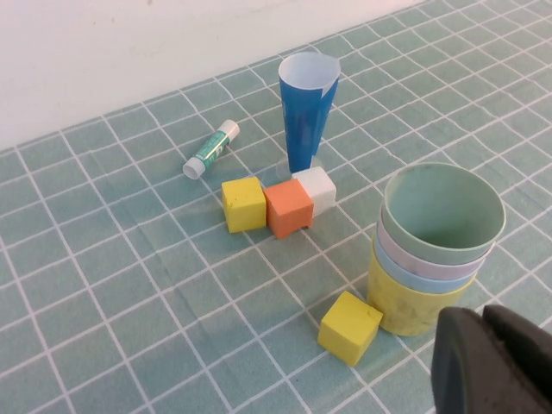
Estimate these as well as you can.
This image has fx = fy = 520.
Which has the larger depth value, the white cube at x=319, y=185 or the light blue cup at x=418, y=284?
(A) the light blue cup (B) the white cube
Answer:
(B) the white cube
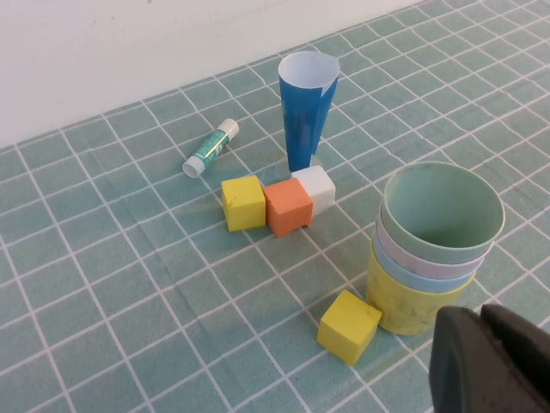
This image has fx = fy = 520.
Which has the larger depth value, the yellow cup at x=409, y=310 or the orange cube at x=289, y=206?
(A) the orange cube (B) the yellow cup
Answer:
(A) the orange cube
